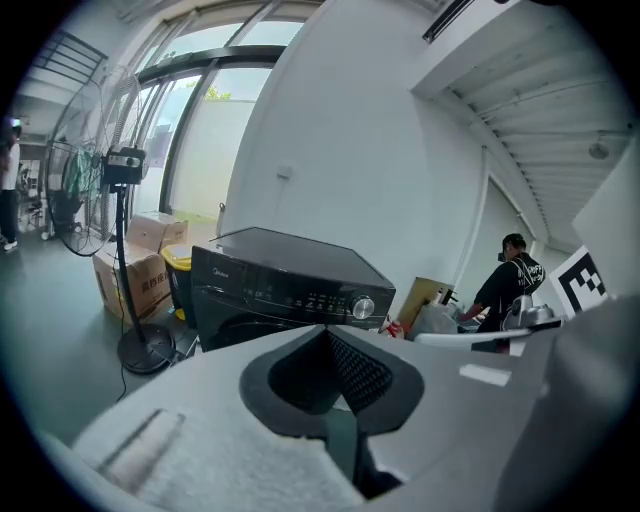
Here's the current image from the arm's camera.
Kindly provide the distance between the surface at (422,319) and the surface at (408,126). Round it. 1.76m
If I'm looking through this camera, how far away is the surface at (262,182)? Round it. 0.95m
the depth at the surface at (199,291)? Round it. 0.35m
Using depth, how far is the surface at (262,182) from the surface at (313,245)? Round it. 0.65m
Where along the depth axis is the surface at (313,245), counting from the camera? Round it. 0.68m
how far apart the surface at (278,187) and the surface at (199,291)
Round it. 0.84m
distance camera the surface at (338,189)
Round it. 1.01m
What's the camera depth reading for the surface at (278,187)? Round it. 0.97m
